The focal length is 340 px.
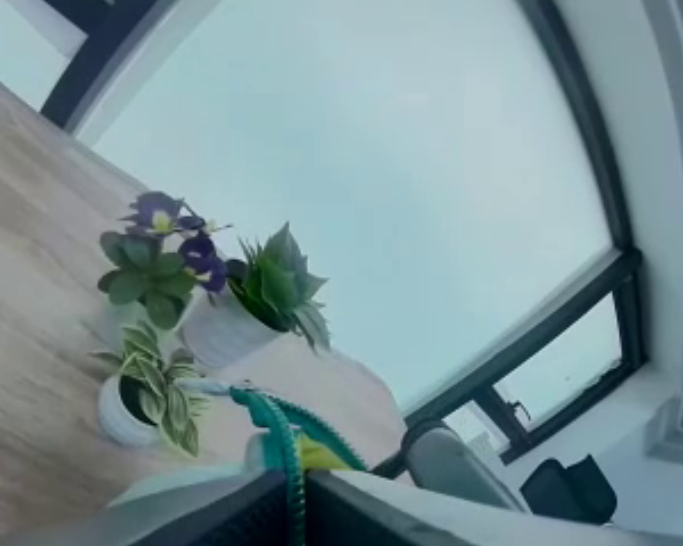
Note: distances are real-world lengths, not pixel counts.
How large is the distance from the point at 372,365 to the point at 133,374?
122.0cm

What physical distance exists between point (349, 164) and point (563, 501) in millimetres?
1659

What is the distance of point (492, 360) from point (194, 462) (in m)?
1.39

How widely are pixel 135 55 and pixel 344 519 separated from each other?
981mm

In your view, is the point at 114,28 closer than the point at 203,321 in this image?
No

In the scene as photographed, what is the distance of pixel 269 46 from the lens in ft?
2.50

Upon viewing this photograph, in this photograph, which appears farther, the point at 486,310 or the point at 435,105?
the point at 486,310

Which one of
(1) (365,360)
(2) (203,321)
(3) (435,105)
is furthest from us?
(1) (365,360)

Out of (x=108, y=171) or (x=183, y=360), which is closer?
(x=183, y=360)

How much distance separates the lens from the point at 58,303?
24.6cm

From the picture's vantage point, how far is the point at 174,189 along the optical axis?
86.9 cm

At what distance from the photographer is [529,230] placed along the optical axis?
3.907 feet

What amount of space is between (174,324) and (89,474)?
0.13m

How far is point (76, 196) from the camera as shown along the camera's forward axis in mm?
362

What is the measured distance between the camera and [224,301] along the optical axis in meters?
0.33

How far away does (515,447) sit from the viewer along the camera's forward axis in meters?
1.85

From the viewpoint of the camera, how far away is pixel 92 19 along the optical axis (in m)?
0.55

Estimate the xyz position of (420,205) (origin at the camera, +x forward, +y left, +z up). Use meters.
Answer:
(1.058, -0.242, 0.207)

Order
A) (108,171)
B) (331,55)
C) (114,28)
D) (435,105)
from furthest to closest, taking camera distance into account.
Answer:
1. (435,105)
2. (331,55)
3. (114,28)
4. (108,171)

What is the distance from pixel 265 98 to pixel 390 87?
32.8cm

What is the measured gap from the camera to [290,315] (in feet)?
1.17

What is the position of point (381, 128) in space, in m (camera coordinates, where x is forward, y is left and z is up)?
(0.922, -0.114, 0.395)

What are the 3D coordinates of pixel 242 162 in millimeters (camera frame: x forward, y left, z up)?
(882, 259, 301)
